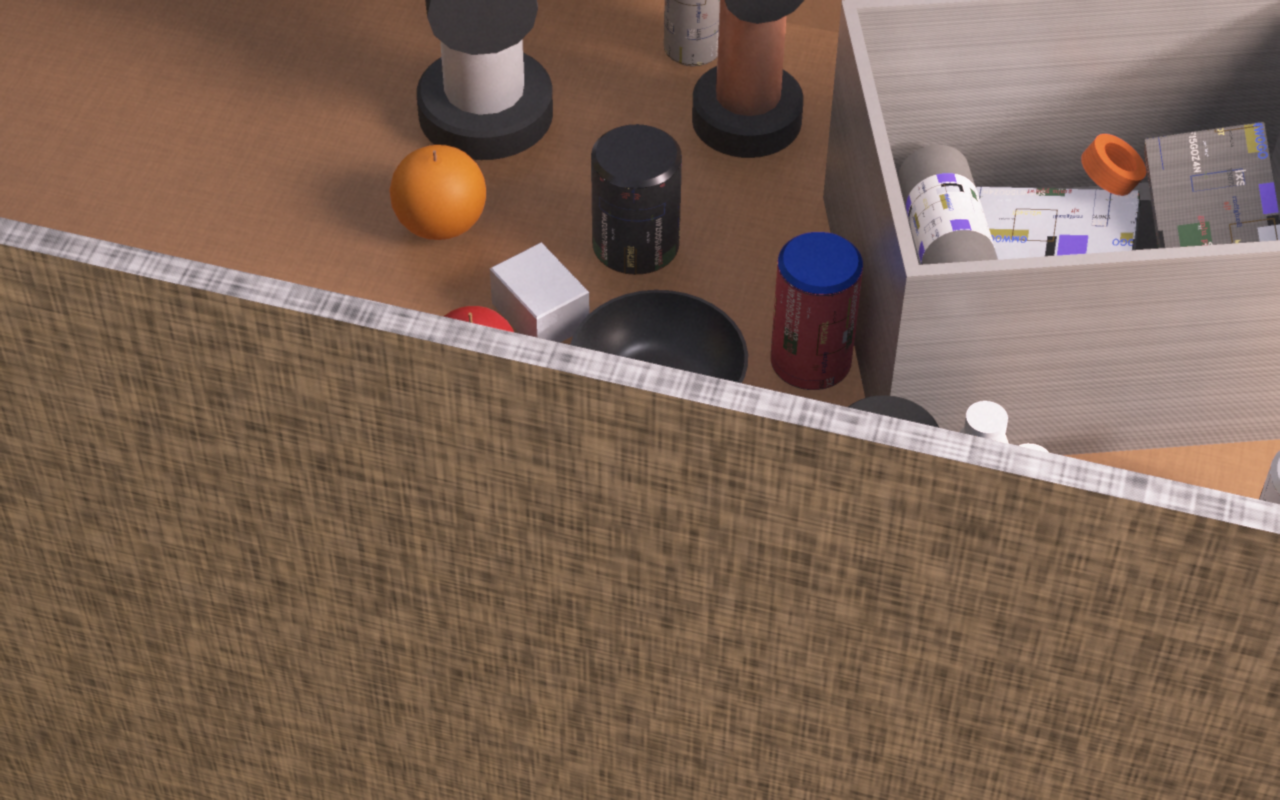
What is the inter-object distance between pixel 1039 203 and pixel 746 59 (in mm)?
276

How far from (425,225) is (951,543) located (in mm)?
720

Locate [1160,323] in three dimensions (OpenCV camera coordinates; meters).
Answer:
(0.384, -0.056, 1.685)

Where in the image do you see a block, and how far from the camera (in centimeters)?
(539,295), 184.2 centimeters

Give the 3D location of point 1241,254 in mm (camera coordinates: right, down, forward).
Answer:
(430, -104, 1635)

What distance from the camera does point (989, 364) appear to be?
1702 millimetres

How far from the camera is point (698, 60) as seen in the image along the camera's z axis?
2076 millimetres

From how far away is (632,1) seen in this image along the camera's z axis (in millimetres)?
2144

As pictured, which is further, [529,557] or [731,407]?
[529,557]

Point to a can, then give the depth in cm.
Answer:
(636, 198), 184.4 cm

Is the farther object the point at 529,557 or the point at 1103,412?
the point at 1103,412

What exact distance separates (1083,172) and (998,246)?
0.145 m

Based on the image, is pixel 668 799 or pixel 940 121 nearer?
pixel 668 799

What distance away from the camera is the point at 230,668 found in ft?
5.484

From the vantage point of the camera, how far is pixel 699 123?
200.7cm

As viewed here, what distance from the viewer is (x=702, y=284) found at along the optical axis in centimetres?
191.2

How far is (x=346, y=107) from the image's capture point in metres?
2.048

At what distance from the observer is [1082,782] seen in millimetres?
1465

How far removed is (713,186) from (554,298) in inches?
8.79
